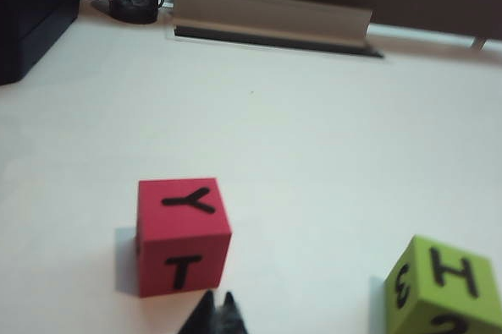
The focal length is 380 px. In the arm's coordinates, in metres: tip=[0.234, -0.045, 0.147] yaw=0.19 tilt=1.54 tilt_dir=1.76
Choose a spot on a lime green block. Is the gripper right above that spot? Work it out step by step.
Lime green block: at (444, 292)
Where the gripper would land: below the picture
Gap right in the picture ≈ 0.130 m
Gap up in the picture ≈ 0.087 m
Picture right, in the arm's axes = (cos(yaw), sin(yaw)) = (cos(0.19), sin(0.19)) = (0.982, 0.189)
Picture up, in the arm's axes = (-sin(yaw), cos(yaw)) = (-0.189, 0.982)
Move = gap right × picture right + gap up × picture up = 0.130 × (0.982, 0.189) + 0.087 × (-0.189, 0.982) = (0.111, 0.110) m
Target = tip + move = (0.234, -0.045) + (0.111, 0.110) = (0.345, 0.065) m
Length of the move = √(0.111² + 0.110²) = 0.156 m
Lined up (within 0.02 m)? 0.156 ≥ 0.02, so no
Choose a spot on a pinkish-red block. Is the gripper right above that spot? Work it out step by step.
Pinkish-red block: at (182, 235)
Where the gripper would land: below the picture
Gap right in the picture ≈ -0.022 m
Gap up in the picture ≈ 0.097 m
Picture right, in the arm's axes = (cos(yaw), sin(yaw)) = (cos(0.19), sin(0.19)) = (0.982, 0.189)
Picture up, in the arm's axes = (-sin(yaw), cos(yaw)) = (-0.189, 0.982)
Move = gap right × picture right + gap up × picture up = -0.022 × (0.982, 0.189) + 0.097 × (-0.189, 0.982) = (-0.040, 0.091) m
Target = tip + move = (0.234, -0.045) + (-0.040, 0.091) = (0.194, 0.046) m
Length of the move = √((-0.040)² + 0.091²) = 0.099 m
Lined up (within 0.02 m)? 0.099 ≥ 0.02, so no
